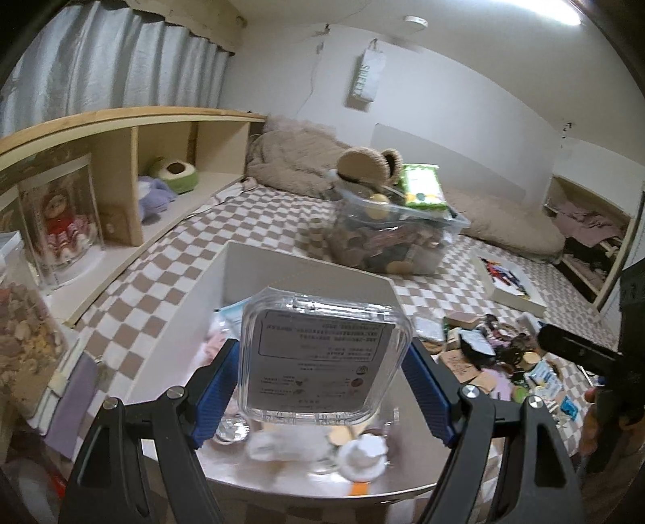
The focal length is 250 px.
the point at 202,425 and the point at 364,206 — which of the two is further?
the point at 364,206

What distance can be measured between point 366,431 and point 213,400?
0.222 meters

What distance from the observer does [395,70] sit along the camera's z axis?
940mm

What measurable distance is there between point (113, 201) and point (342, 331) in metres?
0.516

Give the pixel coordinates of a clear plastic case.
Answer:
[323, 355]

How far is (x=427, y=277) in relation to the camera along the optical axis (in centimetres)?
68.2

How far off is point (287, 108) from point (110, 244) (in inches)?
44.43

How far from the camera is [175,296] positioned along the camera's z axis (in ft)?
1.224

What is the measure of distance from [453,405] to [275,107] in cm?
143.3

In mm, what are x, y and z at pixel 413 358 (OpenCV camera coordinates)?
(40, 35, 97)

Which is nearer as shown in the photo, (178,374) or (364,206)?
(178,374)

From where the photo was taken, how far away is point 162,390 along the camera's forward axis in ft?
0.592

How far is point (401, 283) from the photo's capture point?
2.060ft

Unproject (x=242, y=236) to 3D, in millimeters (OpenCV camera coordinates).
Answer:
(-201, -106, 615)

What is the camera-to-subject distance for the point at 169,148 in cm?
72.0

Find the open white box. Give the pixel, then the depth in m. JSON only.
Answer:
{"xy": [282, 258], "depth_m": 0.365}

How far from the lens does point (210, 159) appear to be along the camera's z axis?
3.083 ft

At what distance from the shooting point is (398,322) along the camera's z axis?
0.322ft

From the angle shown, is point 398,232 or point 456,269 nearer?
point 398,232
